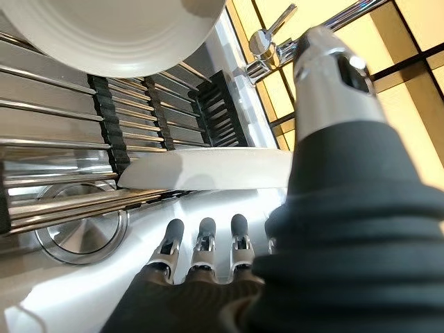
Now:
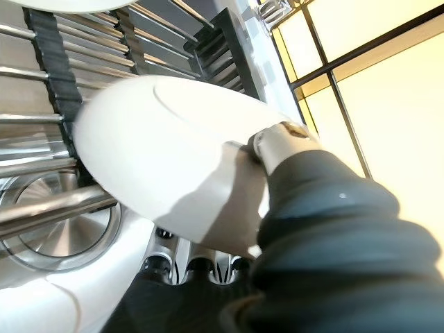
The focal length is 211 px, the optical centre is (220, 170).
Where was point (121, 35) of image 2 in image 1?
[146, 89]
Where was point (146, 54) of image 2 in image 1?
[161, 102]
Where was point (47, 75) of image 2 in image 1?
[103, 118]
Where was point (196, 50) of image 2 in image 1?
[197, 97]
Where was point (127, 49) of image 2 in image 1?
[150, 99]
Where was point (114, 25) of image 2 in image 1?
[141, 82]
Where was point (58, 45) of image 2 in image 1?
[109, 99]
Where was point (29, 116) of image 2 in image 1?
[90, 145]
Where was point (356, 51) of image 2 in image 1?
hidden
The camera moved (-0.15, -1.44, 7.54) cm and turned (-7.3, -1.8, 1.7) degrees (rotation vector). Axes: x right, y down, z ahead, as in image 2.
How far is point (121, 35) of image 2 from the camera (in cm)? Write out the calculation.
In image 1: (146, 89)
Lens distortion: small
Without the rotation = (146, 89) rotated by (7.3, 1.8, -1.7) degrees = (146, 60)
Parallax in x = 146 − 121 = 25 px
Pixels from centre = 146 − 220 = -74 px
Depth = (focal length × move right − pixels from centre × move ahead) ÷ parallax = (211 × (-0.15) − (-74) × 7.54) ÷ 25 = (-31.65 − (-557.96)) ÷ 25 = 526.31 ÷ 25 = 21.1 cm
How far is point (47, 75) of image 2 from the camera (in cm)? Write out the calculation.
In image 1: (103, 118)
Lens distortion: small
Without the rotation = (103, 118) rotated by (7.3, 1.8, -1.7) degrees = (105, 93)
Parallax in x = 105 − 47 = 58 px
Pixels from centre = 105 − 220 = -115 px
Depth = (focal length × move right − pixels from centre × move ahead) ÷ parallax = (211 × (-0.15) − (-115) × 7.54) ÷ 58 = (-31.65 − (-867.1)) ÷ 58 = 835.45 ÷ 58 = 14.4 cm
